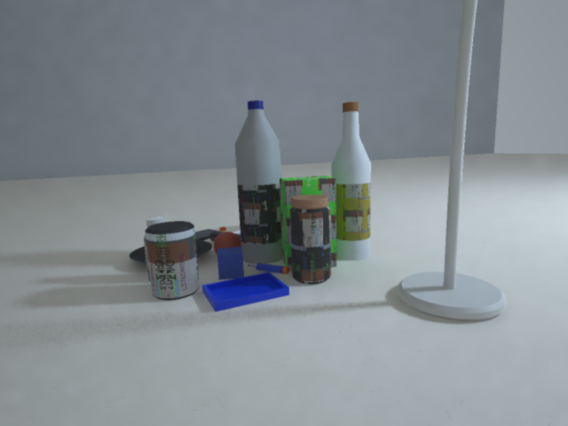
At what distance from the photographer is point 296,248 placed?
582 millimetres

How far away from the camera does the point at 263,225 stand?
686 millimetres

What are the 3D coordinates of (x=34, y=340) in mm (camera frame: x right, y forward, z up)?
(-310, 445, -158)

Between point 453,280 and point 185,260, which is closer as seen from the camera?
point 453,280

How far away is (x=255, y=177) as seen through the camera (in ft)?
2.19

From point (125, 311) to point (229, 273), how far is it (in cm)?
17.7

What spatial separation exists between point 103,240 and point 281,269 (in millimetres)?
563

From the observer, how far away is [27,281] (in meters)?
0.65

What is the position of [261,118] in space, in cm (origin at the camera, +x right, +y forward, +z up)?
(-4.3, 67.6, 17.8)

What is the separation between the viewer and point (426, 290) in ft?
1.65

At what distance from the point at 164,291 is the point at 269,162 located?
11.49 inches

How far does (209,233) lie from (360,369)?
2.097 ft

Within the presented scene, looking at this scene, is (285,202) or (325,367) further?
(285,202)

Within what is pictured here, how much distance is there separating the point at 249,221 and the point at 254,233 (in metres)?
0.03

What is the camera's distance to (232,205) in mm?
1427

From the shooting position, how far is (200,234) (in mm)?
925

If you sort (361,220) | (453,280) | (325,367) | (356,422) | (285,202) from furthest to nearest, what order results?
1. (361,220)
2. (285,202)
3. (453,280)
4. (325,367)
5. (356,422)

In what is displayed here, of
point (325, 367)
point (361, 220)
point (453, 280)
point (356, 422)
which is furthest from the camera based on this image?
point (361, 220)

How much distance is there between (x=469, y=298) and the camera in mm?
473

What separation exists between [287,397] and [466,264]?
47.3 cm

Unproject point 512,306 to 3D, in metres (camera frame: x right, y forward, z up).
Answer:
(0.309, 0.485, -0.127)

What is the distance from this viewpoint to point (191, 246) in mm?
553

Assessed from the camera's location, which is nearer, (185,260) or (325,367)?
(325,367)
